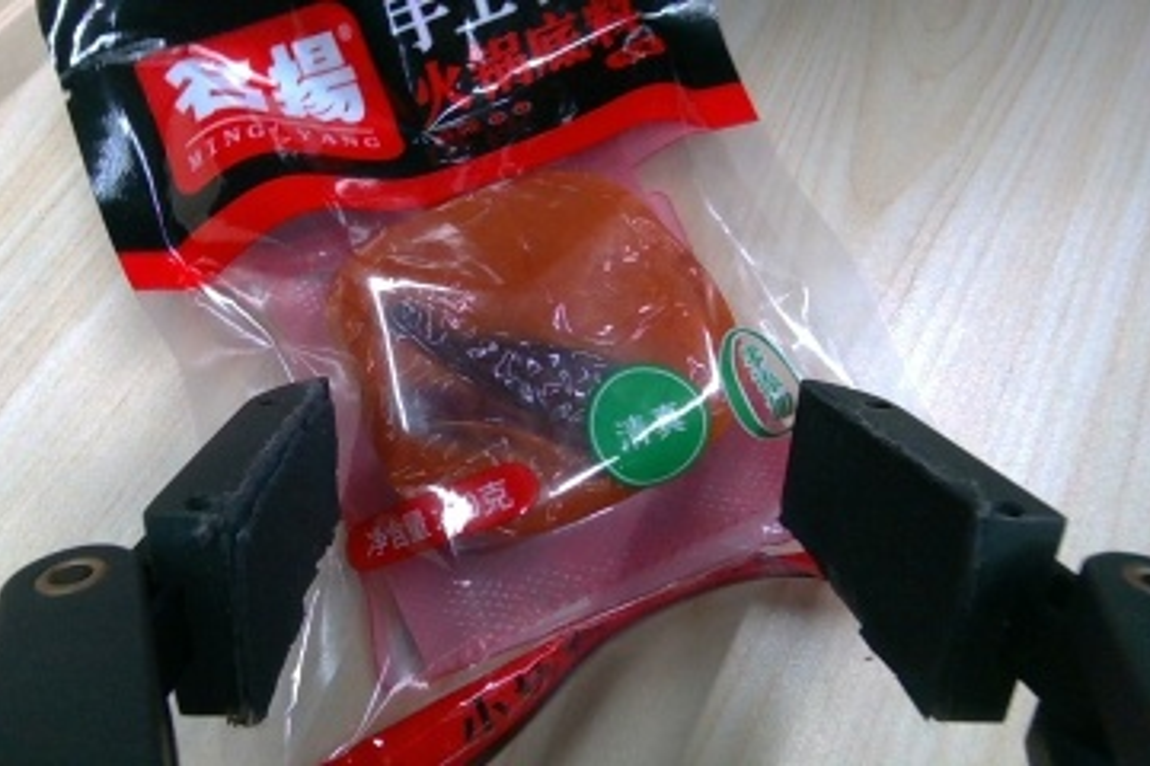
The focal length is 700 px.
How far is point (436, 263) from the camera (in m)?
0.094
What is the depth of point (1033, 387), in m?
0.125
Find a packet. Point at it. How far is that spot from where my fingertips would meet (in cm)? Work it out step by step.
Where the fingertips would meet: pixel (560, 429), depth ≈ 11.4 cm
Packet: pixel (429, 215), depth ≈ 10.0 cm
Forward = object depth − fingertip depth = 10.0 − 11.4 = -1.4 cm
Right of the fingertips ≈ -2.0 cm
Down from the fingertips ≈ -3.2 cm
Straight-line distance = √(forward² + right² + down²) = √((-1.4)² + (-2.0)² + (-3.2)²) = 4.0 cm
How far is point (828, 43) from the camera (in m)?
0.150
